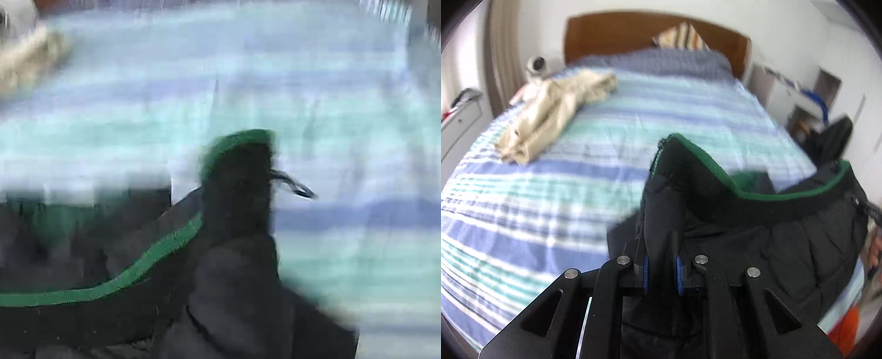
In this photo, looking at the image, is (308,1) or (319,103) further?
(308,1)

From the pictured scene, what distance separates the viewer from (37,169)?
1.381 feet

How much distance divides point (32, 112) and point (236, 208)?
22.97 inches

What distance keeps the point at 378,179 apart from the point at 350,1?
2.566 ft

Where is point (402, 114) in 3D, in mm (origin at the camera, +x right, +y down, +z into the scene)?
(233, -90, 420)

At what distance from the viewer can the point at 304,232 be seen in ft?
0.945

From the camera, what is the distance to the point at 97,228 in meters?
0.285

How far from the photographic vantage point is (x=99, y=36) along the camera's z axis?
900mm

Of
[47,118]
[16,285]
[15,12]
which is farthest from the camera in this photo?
[15,12]

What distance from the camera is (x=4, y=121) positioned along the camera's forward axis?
568 millimetres

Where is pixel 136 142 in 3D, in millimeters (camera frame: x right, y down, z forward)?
(-104, -47, 440)

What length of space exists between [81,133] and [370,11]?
77.1 cm

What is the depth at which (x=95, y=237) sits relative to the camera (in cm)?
27.8

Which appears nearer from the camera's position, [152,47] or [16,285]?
[16,285]

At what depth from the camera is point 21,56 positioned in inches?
27.86

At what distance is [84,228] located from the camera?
0.946 ft

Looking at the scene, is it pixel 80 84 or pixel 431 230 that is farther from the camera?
pixel 80 84

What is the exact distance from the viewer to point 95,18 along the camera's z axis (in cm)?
108.3

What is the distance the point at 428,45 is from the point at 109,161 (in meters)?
0.649

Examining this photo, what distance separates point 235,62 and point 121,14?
0.654 metres

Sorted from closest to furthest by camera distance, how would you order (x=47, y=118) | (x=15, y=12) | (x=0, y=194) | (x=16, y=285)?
(x=16, y=285)
(x=0, y=194)
(x=47, y=118)
(x=15, y=12)

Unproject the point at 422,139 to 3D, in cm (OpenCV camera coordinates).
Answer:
(23.2, -5.3, 36.9)

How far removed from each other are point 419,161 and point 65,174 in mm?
401
